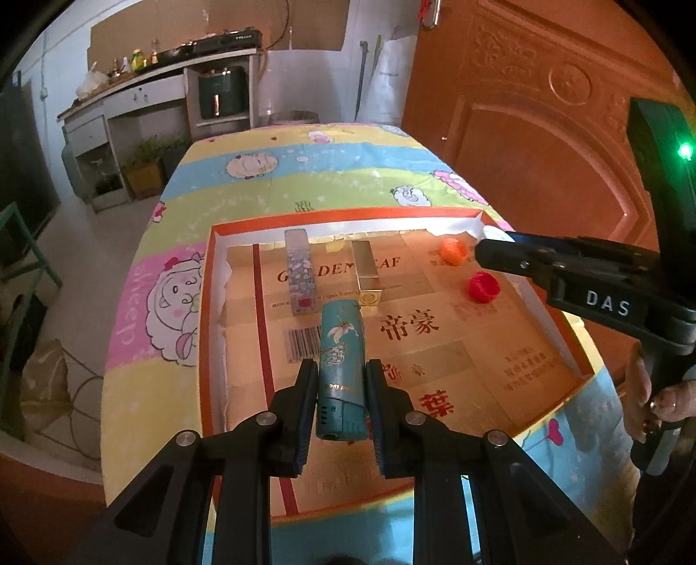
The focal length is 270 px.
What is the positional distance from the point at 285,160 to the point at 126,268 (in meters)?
1.02

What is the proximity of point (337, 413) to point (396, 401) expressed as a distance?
0.03 m

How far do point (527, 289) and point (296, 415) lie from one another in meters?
0.26

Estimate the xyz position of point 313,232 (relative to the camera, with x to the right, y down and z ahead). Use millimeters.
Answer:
(-29, -62, 251)

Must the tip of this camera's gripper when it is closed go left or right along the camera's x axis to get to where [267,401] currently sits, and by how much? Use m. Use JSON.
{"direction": "left", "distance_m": 0.048}

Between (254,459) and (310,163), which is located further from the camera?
(310,163)

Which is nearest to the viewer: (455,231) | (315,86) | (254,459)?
(254,459)

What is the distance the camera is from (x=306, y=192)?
31.9 cm

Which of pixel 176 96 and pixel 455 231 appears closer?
pixel 455 231

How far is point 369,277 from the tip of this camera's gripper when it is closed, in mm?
97

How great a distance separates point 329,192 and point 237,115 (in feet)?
4.08

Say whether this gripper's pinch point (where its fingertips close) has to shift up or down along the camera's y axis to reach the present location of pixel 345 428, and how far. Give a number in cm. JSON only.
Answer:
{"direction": "down", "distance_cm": 2.0}

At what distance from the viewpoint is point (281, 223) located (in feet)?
0.77

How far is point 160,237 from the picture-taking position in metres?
0.26

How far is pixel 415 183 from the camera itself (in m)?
0.36

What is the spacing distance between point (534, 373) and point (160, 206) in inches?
18.81

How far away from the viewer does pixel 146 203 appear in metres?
1.18

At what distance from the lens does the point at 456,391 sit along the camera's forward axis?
0.17 metres

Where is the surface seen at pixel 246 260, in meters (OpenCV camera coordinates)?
(-0.089, -0.034, 0.233)

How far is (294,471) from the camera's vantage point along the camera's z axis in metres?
0.07

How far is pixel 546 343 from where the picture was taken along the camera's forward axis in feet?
0.66

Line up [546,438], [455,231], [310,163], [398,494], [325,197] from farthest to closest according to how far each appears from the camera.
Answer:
[310,163] → [325,197] → [455,231] → [546,438] → [398,494]

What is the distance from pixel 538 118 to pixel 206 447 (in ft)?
2.10

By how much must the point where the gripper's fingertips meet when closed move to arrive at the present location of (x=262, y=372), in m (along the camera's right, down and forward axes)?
(-0.055, 0.016, 0.041)

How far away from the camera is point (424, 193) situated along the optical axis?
34.8cm

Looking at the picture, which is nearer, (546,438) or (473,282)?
(546,438)

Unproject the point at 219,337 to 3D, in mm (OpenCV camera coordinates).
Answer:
(-92, 30, 181)
